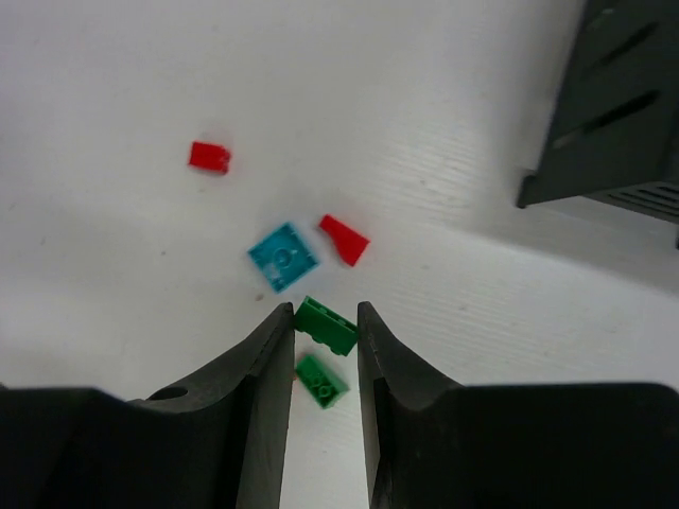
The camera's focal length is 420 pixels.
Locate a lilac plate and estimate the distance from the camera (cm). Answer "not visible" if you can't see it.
not visible
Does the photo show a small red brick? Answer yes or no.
Yes
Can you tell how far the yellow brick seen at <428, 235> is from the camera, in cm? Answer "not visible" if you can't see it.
not visible
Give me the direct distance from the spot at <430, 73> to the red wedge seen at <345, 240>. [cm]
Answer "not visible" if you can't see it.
11.6 cm
